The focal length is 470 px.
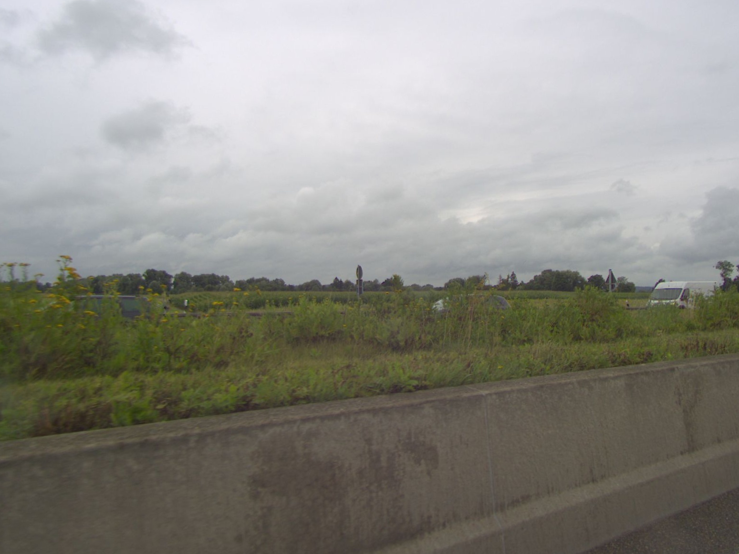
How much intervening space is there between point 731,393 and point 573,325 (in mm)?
2062

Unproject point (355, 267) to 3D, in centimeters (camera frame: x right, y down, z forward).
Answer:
(-80, -54, 2693)

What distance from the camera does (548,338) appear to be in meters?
5.37

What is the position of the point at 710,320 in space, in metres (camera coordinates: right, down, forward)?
(5.22, 0.64, 7.15)

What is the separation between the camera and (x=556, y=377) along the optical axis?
2842mm

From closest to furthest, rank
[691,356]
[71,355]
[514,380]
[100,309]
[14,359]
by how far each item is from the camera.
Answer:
[514,380] → [14,359] → [71,355] → [100,309] → [691,356]

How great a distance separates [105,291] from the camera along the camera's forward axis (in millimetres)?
3549

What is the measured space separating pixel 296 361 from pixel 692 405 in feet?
9.93

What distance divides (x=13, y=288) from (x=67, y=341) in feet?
1.82

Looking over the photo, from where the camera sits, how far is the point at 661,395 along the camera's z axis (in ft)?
11.0

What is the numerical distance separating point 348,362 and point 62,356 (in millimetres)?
1919

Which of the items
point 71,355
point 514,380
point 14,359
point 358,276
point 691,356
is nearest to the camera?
point 514,380

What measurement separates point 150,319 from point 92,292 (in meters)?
0.47

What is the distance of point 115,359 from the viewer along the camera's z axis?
3229mm

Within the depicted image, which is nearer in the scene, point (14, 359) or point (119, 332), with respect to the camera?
point (14, 359)

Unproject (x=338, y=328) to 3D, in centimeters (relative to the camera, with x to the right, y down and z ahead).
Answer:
(-31, 49, 470)

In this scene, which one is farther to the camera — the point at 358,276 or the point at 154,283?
the point at 358,276

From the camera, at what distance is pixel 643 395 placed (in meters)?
3.22

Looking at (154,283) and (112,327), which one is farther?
(154,283)

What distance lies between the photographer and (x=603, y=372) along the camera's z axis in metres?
3.07

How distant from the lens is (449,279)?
19.4 ft

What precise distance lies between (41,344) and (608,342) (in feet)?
16.1

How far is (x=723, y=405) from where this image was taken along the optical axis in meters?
3.75
